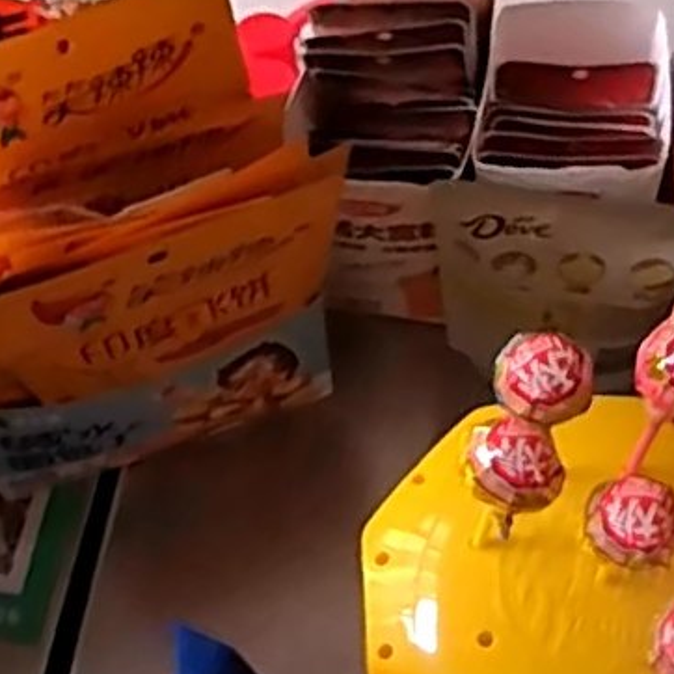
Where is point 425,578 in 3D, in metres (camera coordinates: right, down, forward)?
(0.031, 0.083, 0.355)

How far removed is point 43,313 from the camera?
390 mm

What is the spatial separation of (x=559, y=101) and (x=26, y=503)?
0.370 meters

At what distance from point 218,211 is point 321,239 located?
2.85 inches

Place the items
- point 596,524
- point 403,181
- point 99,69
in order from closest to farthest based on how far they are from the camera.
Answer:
point 596,524, point 99,69, point 403,181

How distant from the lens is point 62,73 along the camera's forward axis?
44.6cm

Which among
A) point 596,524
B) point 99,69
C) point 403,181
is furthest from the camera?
point 403,181

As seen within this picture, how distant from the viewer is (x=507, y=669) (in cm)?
29.8

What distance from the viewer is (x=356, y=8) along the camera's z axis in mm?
580

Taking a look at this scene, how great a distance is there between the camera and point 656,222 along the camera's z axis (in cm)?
48.3

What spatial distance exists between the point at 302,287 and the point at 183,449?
175 mm

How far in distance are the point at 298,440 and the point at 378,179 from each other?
19.0 centimetres

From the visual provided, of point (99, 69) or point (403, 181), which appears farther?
point (403, 181)

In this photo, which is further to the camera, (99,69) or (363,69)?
(363,69)

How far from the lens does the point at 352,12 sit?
581mm

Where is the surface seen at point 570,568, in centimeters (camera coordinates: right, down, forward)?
(7.0, 6.9, 30.5)

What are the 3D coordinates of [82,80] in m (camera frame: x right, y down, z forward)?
(-0.104, -0.104, 0.454)

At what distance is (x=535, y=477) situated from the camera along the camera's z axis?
0.808ft

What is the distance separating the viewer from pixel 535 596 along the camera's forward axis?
0.989ft

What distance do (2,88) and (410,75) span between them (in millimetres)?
224

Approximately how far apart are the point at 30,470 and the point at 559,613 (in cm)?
35.4

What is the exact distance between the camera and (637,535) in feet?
0.779
